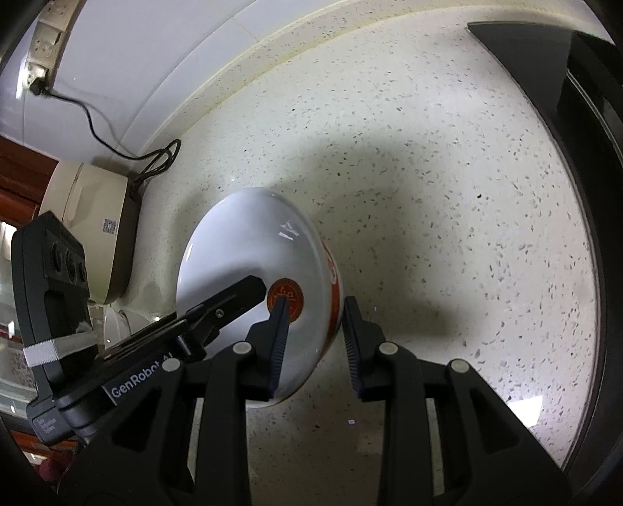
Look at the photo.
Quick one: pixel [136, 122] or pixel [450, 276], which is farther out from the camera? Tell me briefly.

Pixel [136, 122] is the more distant one.

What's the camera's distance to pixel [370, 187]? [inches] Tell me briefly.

Estimated at 5.8in.

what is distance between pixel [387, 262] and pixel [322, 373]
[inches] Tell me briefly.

Estimated: 3.1in.

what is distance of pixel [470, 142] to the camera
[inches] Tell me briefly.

It's about 4.6in away.

